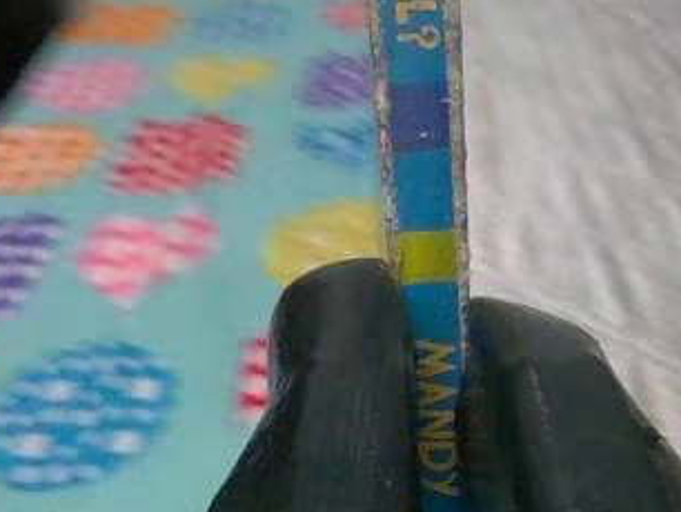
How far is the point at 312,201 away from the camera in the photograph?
781 millimetres

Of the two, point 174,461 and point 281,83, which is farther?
point 281,83

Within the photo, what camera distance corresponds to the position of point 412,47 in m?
0.08

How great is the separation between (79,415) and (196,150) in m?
0.34

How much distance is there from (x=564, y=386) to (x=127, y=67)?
101.2 centimetres

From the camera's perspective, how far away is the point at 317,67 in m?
1.00

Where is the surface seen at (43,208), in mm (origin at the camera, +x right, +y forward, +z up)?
(-261, 809, 42)

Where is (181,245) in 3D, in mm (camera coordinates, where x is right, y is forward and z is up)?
(-129, 745, 7)

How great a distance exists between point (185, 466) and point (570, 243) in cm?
34.3

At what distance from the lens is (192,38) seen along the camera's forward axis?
1.08 metres

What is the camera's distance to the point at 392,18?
8.3 cm

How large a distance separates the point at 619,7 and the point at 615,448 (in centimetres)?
110.2

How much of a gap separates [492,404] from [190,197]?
2.445 ft

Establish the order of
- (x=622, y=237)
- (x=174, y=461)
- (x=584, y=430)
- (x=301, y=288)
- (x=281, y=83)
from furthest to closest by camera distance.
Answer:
(x=281, y=83)
(x=622, y=237)
(x=174, y=461)
(x=301, y=288)
(x=584, y=430)

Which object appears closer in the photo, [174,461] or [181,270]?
[174,461]

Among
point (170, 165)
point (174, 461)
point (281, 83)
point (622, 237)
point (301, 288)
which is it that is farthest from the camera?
point (281, 83)

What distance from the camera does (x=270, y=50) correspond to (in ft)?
3.42

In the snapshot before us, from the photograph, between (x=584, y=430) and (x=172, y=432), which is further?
(x=172, y=432)

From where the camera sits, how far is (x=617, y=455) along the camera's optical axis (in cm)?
6.6

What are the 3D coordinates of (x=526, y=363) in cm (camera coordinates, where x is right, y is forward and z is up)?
(1.6, 7.6, -0.9)

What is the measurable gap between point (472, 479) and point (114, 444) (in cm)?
52.3

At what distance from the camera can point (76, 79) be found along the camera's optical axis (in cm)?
101.2

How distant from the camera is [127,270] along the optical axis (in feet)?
2.37
